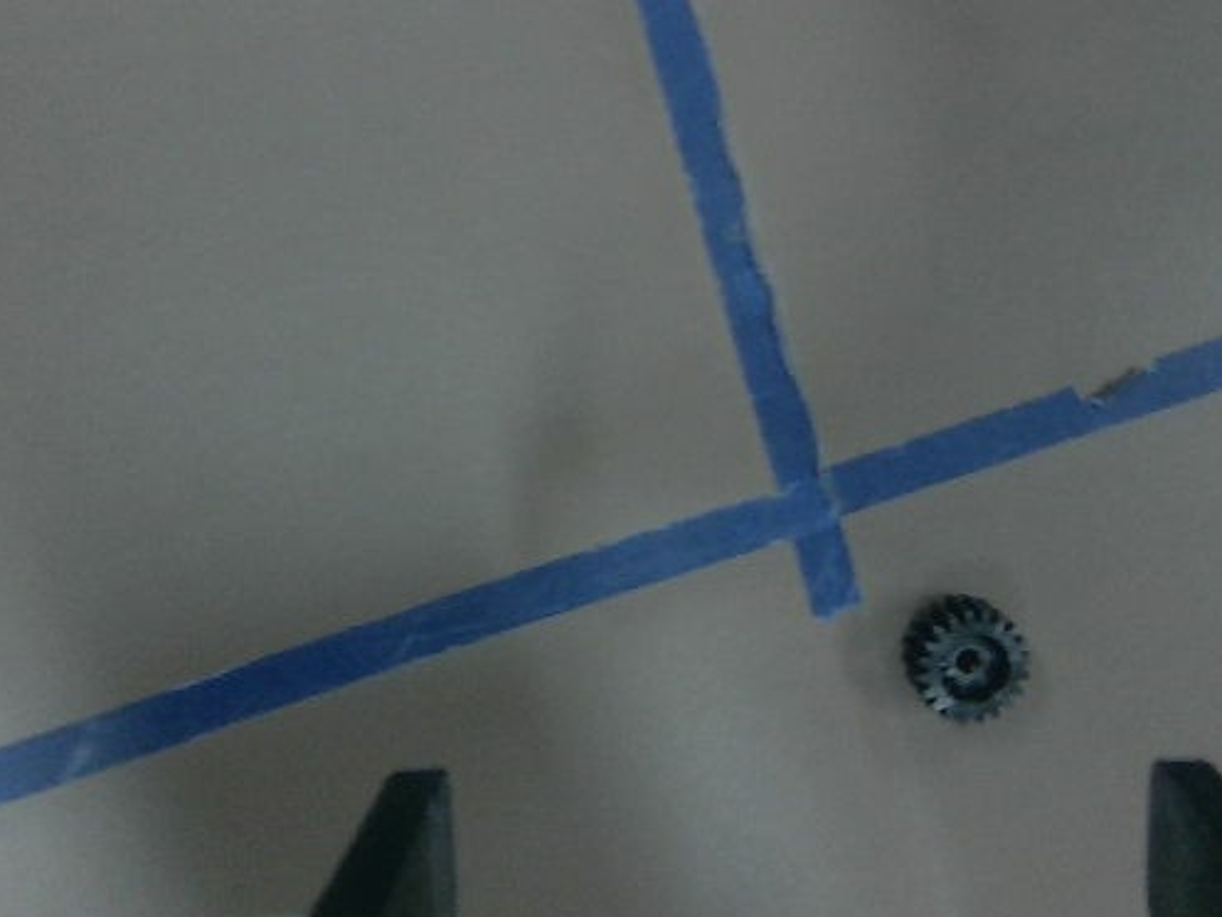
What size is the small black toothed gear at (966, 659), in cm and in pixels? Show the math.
Real size ≈ 2.3 cm
Edges: (918, 611), (1008, 702)
Size in the image = √((1008 − 918)² + (702 − 611)²) = 128 px
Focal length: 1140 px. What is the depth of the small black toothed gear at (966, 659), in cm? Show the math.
Depth = focal length × real size ÷ size in the image = 1140 × 2.3 ÷ 128 = 20.5 cm
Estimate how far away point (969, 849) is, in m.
0.225
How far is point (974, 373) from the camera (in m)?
0.216
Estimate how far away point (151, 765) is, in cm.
21.0
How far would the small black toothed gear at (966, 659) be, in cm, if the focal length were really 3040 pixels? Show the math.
Depth = focal length × real size ÷ size in the image = 3040 × 2.3 ÷ 128 = 54.6 cm
